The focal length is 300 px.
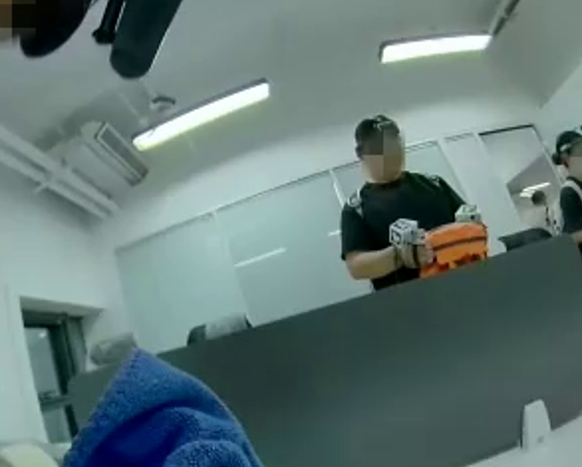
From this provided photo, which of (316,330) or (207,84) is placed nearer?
(316,330)

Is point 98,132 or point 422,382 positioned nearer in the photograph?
point 422,382

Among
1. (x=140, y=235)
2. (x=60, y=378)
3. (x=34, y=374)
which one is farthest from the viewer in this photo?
(x=140, y=235)

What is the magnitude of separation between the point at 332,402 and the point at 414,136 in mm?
3122

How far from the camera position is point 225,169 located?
2979 millimetres

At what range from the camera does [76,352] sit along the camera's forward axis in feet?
7.043

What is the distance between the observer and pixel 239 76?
3.082 meters

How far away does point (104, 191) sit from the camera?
2.855 m

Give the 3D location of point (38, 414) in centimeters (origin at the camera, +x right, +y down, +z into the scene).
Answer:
(-158.3, 109.4, 120.3)

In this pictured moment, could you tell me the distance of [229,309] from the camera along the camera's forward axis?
2593 mm

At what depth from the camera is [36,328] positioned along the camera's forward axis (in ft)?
6.238

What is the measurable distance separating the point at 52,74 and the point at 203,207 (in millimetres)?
1762

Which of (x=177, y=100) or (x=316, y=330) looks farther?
(x=177, y=100)

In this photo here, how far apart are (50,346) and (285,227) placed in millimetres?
2461

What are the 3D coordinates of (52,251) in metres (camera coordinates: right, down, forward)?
(-2.004, 0.024, 2.073)

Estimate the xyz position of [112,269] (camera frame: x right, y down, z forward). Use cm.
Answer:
(-178.4, 28.1, 268.6)

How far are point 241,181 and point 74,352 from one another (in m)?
2.311

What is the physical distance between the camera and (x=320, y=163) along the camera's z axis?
2.963m

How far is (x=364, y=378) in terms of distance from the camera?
35.7 cm

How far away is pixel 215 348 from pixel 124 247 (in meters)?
2.867

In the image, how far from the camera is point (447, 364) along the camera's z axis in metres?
0.362

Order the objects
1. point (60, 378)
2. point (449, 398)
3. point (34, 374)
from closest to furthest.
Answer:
point (449, 398)
point (34, 374)
point (60, 378)

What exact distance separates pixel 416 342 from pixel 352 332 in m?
0.082
